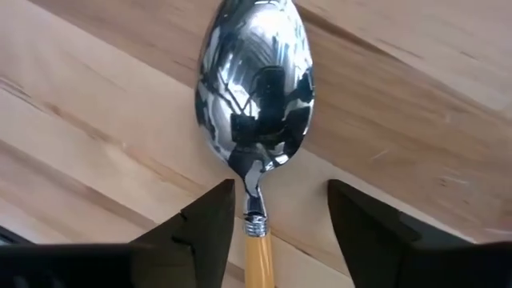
> Relative to my gripper, is the spoon at column 254, row 79 on the left or the right?
Left.
> What vertical offset, in the gripper frame, lies between the spoon at column 254, row 79 and the gripper's approach axis (metres)?
Up 0.046 m.
